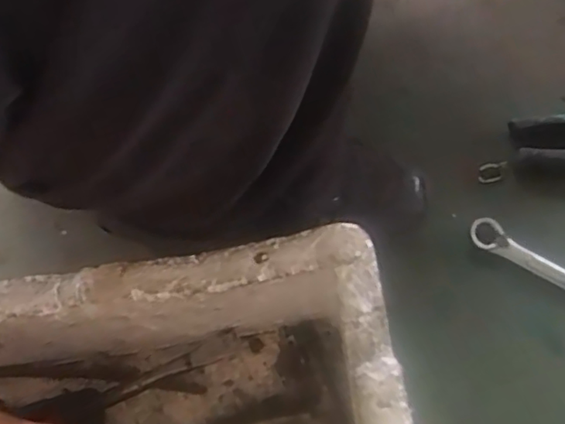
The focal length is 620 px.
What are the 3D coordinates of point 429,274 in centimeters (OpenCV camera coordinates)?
(11.7, 4.8, 49.1)

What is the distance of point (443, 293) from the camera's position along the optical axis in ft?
1.60

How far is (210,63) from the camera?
0.488ft

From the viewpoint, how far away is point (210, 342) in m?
0.45

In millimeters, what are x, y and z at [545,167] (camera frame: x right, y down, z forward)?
(223, -39, 519)

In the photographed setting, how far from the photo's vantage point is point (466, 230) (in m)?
0.51

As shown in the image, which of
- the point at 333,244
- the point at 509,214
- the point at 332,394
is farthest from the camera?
the point at 509,214

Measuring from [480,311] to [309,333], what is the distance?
0.14m

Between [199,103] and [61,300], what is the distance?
0.24 metres

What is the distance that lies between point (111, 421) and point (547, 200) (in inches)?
15.07

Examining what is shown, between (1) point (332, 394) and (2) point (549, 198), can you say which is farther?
(2) point (549, 198)

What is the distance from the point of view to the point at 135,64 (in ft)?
0.46

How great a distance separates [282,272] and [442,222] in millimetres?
200

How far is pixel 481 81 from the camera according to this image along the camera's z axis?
56.0 centimetres

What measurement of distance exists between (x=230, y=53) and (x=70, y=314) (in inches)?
10.63

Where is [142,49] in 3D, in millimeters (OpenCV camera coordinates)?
(-31, -36, 136)

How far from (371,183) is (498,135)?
135 mm

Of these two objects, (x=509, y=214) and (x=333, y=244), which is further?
(x=509, y=214)

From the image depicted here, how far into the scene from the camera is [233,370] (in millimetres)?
463

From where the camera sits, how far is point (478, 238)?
0.50 meters

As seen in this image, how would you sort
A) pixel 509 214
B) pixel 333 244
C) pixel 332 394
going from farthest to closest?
pixel 509 214
pixel 332 394
pixel 333 244

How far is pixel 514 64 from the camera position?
566mm
